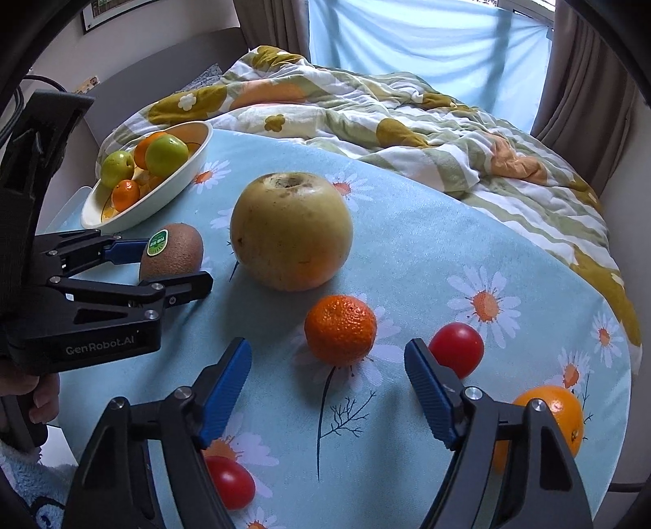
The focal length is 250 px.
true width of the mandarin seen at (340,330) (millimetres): 35
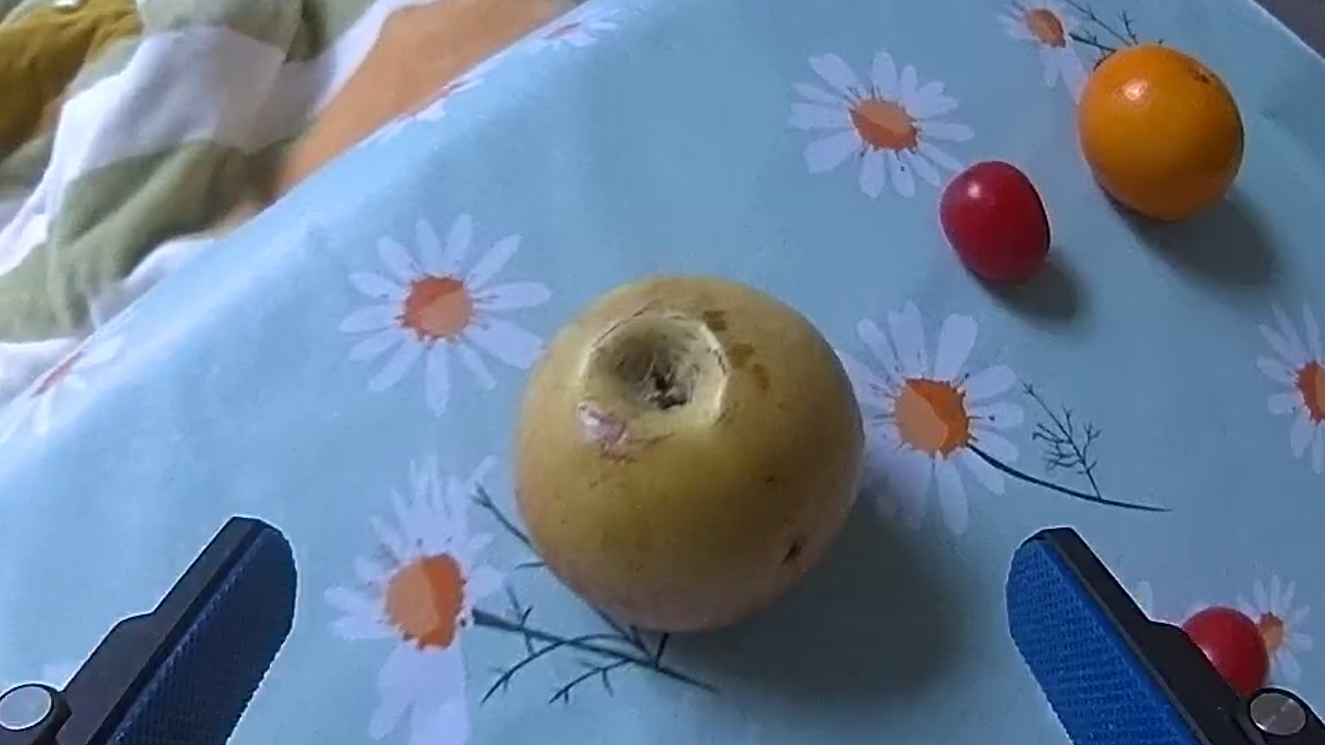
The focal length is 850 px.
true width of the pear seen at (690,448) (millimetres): 65
